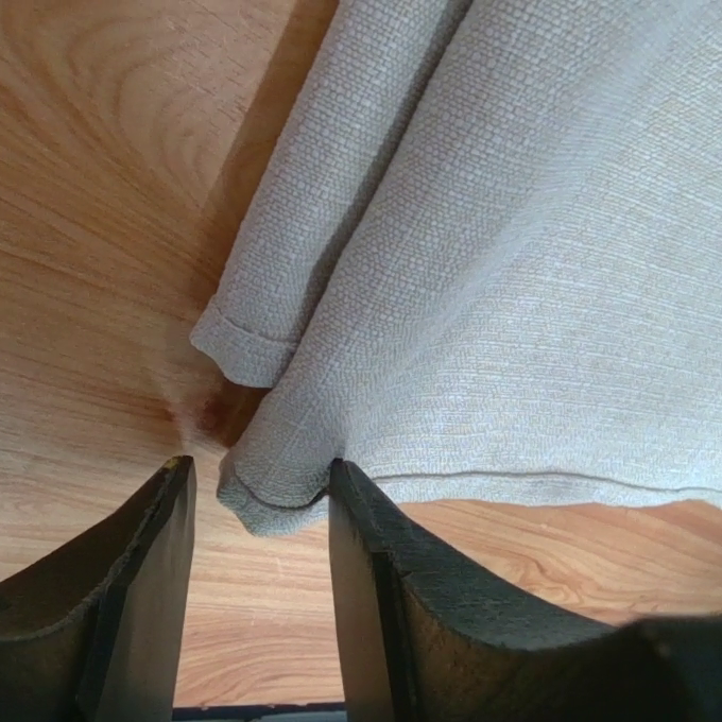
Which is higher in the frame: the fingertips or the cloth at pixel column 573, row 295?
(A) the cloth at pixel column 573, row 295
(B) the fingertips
(A) the cloth at pixel column 573, row 295
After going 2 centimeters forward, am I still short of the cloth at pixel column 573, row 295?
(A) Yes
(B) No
(A) Yes
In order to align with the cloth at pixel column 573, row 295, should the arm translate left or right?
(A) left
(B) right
(B) right
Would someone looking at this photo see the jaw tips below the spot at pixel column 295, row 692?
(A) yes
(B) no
(B) no
